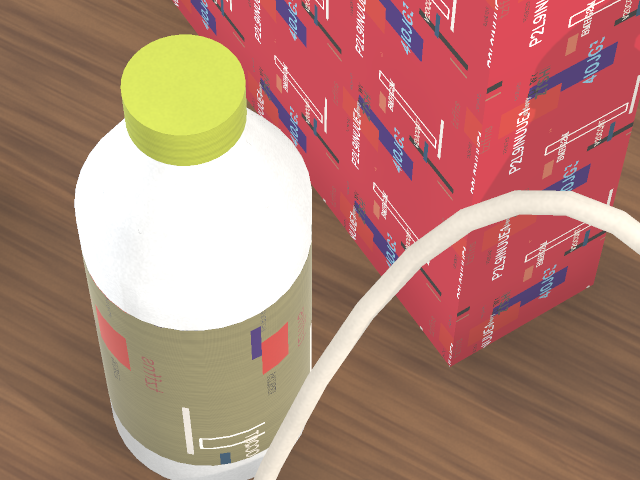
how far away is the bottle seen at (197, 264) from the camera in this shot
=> Depth: 0.489 m.
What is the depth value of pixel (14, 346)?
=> Depth: 0.616 m.
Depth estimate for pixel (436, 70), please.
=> About 0.508 m from the camera.
